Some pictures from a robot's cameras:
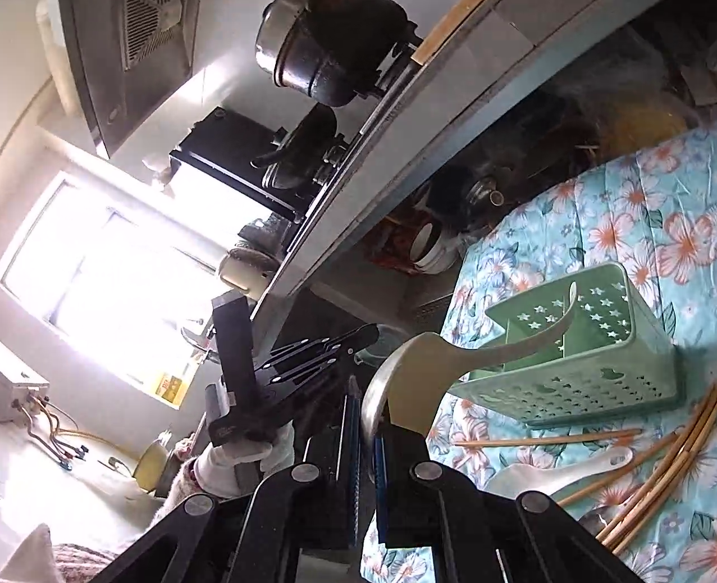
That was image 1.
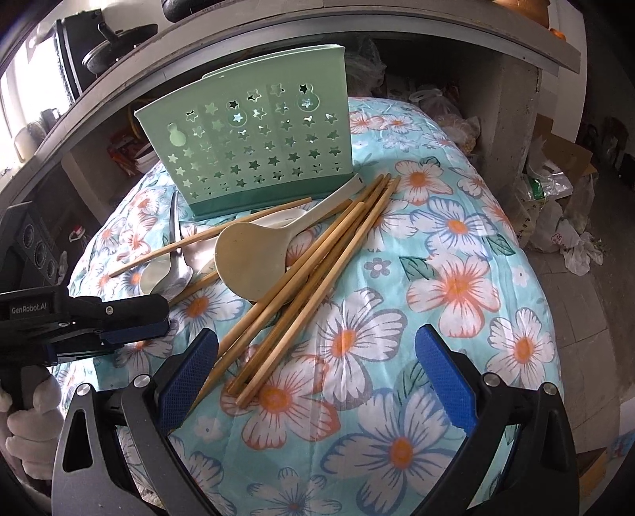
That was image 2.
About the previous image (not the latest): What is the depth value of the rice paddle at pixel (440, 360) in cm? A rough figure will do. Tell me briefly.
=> 14 cm.
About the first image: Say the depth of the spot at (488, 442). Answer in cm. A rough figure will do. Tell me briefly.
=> It's about 35 cm away.
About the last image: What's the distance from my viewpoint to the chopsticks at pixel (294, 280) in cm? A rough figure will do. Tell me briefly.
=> Approximately 17 cm.
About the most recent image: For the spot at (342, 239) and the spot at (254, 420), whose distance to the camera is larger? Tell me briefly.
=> The spot at (342, 239) is the farther one.
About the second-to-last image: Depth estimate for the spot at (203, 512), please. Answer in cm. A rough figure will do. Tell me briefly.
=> It's roughly 6 cm from the lens.
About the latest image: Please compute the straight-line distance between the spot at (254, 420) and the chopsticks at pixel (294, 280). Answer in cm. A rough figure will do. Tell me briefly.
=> It comes to 10 cm.
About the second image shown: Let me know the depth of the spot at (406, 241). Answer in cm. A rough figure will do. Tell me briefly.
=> 18 cm from the camera.
